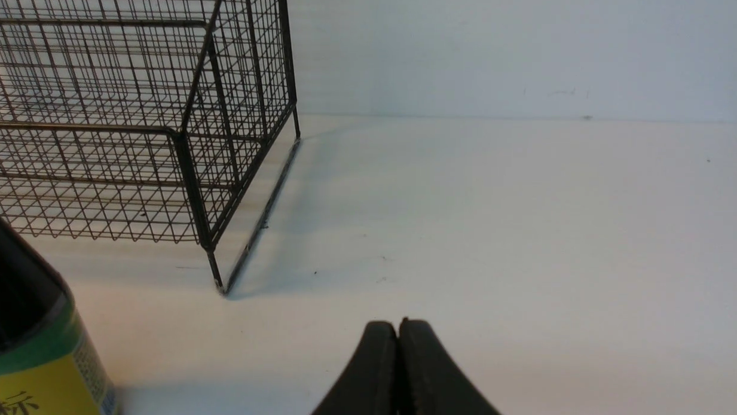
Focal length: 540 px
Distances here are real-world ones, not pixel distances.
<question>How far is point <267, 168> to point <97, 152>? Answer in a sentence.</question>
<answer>The direct distance between point <267, 168> and point <97, 152> works out to 6.1 in.</answer>
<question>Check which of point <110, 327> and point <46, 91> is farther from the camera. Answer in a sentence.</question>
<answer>Seen from the camera, of point <110, 327> and point <46, 91> the further one is point <46, 91>.</answer>
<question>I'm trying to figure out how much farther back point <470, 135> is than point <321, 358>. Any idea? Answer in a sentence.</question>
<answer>Seen from the camera, point <470, 135> lies further off than point <321, 358> by about 9.3 in.</answer>
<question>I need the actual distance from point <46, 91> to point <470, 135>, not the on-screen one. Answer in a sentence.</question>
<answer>Measured in 3D, the distance from point <46, 91> to point <470, 135> is 18.4 in.</answer>
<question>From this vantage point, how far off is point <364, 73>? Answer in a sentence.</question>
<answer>Point <364, 73> appears at a camera distance of 22.7 in.</answer>
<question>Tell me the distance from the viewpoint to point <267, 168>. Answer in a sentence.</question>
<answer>Relative to the camera, point <267, 168> sits at a depth of 20.1 in.</answer>
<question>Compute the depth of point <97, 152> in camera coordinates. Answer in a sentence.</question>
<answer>Measured from the camera, point <97, 152> is 19.9 in away.</answer>
